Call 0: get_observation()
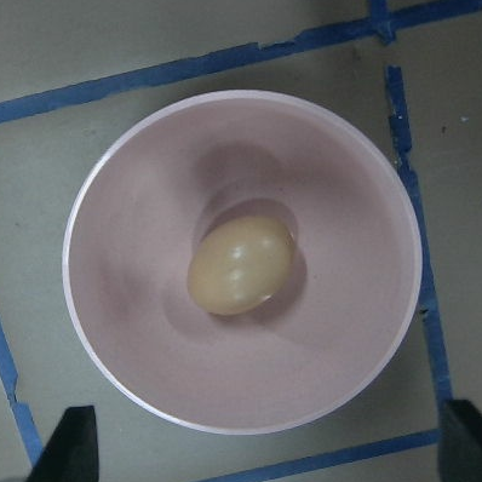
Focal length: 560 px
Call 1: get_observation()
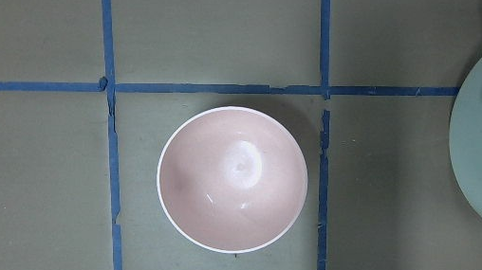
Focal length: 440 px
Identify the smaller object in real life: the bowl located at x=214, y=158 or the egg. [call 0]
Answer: egg
